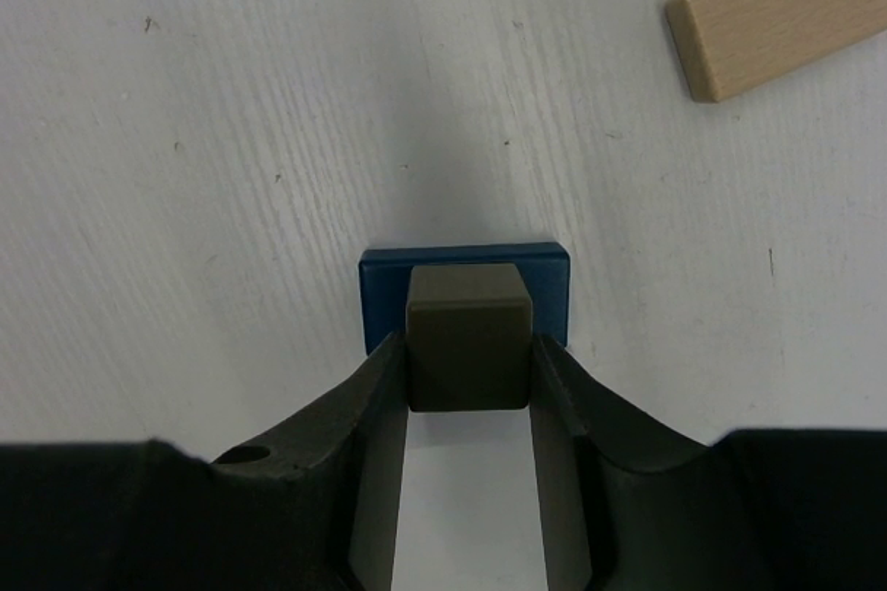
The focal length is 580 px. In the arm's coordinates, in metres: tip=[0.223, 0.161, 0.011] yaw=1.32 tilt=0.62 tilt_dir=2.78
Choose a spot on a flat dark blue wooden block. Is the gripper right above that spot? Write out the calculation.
Flat dark blue wooden block: pixel (464, 256)
Spot straight below the gripper: (473, 332)
Error right in the picture ≈ -0.001 m
Error up in the picture ≈ 0.016 m
Picture right, in the arm's axes = (cos(yaw), sin(yaw)) = (cos(1.32), sin(1.32)) = (0.248, 0.969)
Picture up, in the arm's axes = (-sin(yaw), cos(yaw)) = (-0.969, 0.248)
Move = error right × picture right + error up × picture up = -0.001 × (0.248, 0.969) + 0.016 × (-0.969, 0.248) = (-0.016, 0.003) m
Target = tip + move = (0.223, 0.161) + (-0.016, 0.003) = (0.207, 0.164) m
Length of the move = √((-0.016)² + 0.003²) = 0.016 m
Lined up (within 0.02 m)? 0.016 < 0.02, so yes
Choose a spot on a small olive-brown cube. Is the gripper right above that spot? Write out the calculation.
Small olive-brown cube: pixel (467, 327)
Spot straight below the gripper: (473, 332)
Error right in the picture ≈ -0.002 m
Error up in the picture ≈ 0.009 m
Picture right, in the arm's axes = (cos(yaw), sin(yaw)) = (cos(1.32), sin(1.32)) = (0.248, 0.969)
Picture up, in the arm's axes = (-sin(yaw), cos(yaw)) = (-0.969, 0.248)
Move = error right × picture right + error up × picture up = -0.002 × (0.248, 0.969) + 0.009 × (-0.969, 0.248) = (-0.009, 0.000) m
Target = tip + move = (0.223, 0.161) + (-0.009, 0.000) = (0.214, 0.161) m
Length of the move = √((-0.009)² + 0.000²) = 0.009 m
Lined up (within 0.02 m)? 0.009 < 0.02, so yes
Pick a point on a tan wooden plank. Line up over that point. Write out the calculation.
Tan wooden plank: pixel (795, 3)
Spot straight below the gripper: (473, 332)
Error right in the picture ≈ 0.083 m
Error up in the picture ≈ 0.082 m
Picture right, in the arm's axes = (cos(yaw), sin(yaw)) = (cos(1.32), sin(1.32)) = (0.248, 0.969)
Picture up, in the arm's axes = (-sin(yaw), cos(yaw)) = (-0.969, 0.248)
Move = error right × picture right + error up × picture up = 0.083 × (0.248, 0.969) + 0.082 × (-0.969, 0.248) = (-0.059, 0.101) m
Target = tip + move = (0.223, 0.161) + (-0.059, 0.101) = (0.164, 0.262) m
Length of the move = √((-0.059)² + 0.101²) = 0.117 m
Lined up before the move (within 0.02 m)? 0.117 ≥ 0.02, so no
